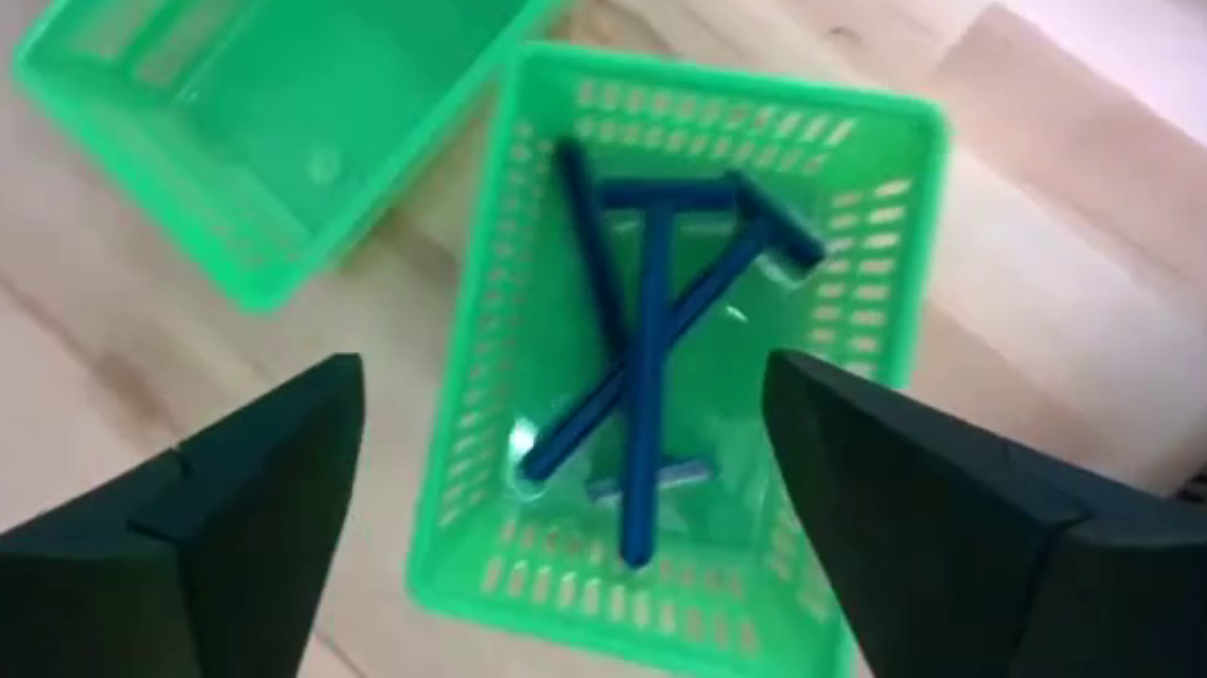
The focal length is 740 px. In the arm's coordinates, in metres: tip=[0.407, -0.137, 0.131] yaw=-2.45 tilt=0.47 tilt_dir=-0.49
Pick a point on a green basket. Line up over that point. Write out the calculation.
Green basket: pixel (724, 611)
Where the gripper would land: (618, 354)
Gap right in the picture ~ 0.030 m
Gap up in the picture ~ -0.069 m
Picture right, in the arm's axes = (cos(yaw), sin(yaw)) = (cos(-2.45), sin(-2.45)) = (-0.770, -0.638)
Picture up, in the arm's axes = (-sin(yaw), cos(yaw)) = (0.638, -0.770)
Move = gap right * picture right + gap up * picture up = 0.030 * (-0.770, -0.638) + (-0.069) * (0.638, -0.770) = (-0.067, 0.034) m
Target = tip + move = (0.407, -0.137) + (-0.067, 0.034) = (0.340, -0.103) m
Distance to move = sqrt((-0.067)**2 + 0.034**2) = 0.075 m
Lined up before moving (within 0.02 m)? 0.075 >= 0.02, so no
